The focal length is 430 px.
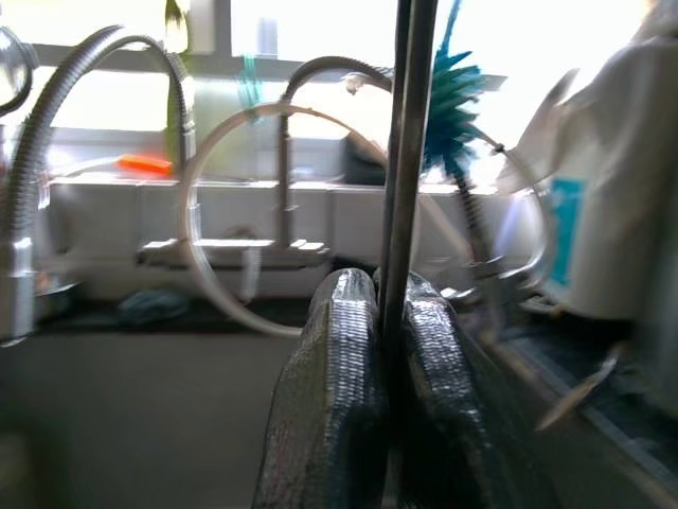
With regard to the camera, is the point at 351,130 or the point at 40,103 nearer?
the point at 40,103

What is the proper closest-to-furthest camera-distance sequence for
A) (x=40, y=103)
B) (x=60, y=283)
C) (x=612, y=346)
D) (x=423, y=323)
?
(x=423, y=323), (x=40, y=103), (x=612, y=346), (x=60, y=283)

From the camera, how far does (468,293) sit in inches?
12.38

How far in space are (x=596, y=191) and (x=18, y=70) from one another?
526mm

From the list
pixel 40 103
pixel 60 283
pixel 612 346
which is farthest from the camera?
pixel 60 283

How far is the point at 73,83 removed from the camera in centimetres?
25.6

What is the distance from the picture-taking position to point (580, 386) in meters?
0.317

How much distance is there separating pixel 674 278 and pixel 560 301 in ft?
0.440

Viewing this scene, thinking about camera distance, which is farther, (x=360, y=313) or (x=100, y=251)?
(x=100, y=251)

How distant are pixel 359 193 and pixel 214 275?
0.570 feet

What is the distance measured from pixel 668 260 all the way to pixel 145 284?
455mm

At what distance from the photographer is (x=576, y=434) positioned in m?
0.294

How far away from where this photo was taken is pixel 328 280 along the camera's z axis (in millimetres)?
90

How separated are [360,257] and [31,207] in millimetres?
312

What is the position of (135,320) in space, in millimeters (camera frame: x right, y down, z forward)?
(-200, 62, 402)

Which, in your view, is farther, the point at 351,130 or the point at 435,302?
the point at 351,130

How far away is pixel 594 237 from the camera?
1.165 ft

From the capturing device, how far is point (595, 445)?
27.7cm

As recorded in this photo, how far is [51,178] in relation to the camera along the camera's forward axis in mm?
422

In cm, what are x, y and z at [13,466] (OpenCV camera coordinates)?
(-29.7, 18.8, 37.6)

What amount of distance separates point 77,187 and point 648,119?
0.520 meters

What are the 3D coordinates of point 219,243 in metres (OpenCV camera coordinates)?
(-0.122, -0.012, 0.412)

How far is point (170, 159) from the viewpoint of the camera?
0.412 metres
